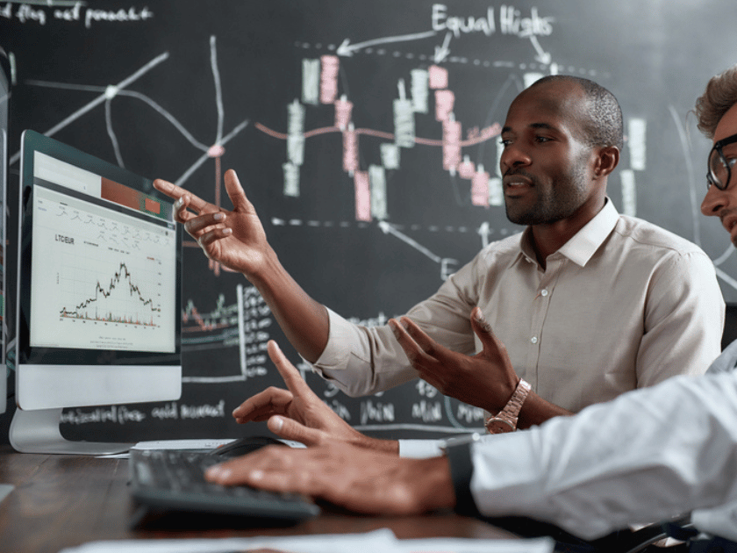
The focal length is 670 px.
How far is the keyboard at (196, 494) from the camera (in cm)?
49.8
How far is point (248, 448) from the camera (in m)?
0.997
